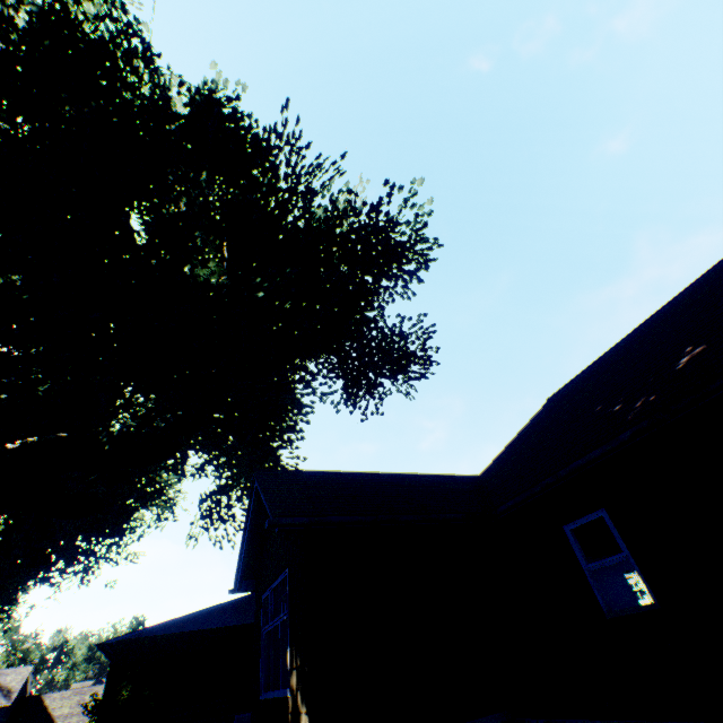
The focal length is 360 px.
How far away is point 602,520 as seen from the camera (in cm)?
1070

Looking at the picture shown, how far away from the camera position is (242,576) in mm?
10539

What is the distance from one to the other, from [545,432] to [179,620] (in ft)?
84.3

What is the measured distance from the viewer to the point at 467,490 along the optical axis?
1098 cm

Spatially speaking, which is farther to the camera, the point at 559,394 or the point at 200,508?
the point at 200,508

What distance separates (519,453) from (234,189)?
16.0m

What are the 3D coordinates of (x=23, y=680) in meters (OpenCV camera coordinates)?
(-46.77, 44.11, 49.97)

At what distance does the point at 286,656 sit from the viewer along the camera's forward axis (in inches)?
388

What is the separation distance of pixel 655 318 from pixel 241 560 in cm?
1418

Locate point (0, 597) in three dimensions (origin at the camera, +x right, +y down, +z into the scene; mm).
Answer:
(-13721, 8954, 13742)

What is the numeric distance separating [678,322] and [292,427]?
54.5 feet

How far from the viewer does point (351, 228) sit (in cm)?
1540

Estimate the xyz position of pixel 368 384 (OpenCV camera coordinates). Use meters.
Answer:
(0.34, 1.06, 16.56)

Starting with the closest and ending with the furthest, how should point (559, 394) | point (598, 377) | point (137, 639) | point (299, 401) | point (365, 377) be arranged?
point (598, 377), point (559, 394), point (365, 377), point (299, 401), point (137, 639)

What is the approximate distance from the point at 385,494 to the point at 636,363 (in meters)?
7.03

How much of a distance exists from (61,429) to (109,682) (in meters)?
16.2

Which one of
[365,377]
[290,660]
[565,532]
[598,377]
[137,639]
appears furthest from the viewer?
[137,639]

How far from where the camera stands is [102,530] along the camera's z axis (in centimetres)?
1959

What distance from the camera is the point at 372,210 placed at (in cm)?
1430

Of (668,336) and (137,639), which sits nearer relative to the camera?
(668,336)

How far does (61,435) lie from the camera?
12.9 m

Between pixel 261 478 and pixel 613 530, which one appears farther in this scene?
pixel 261 478

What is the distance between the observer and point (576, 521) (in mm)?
7258
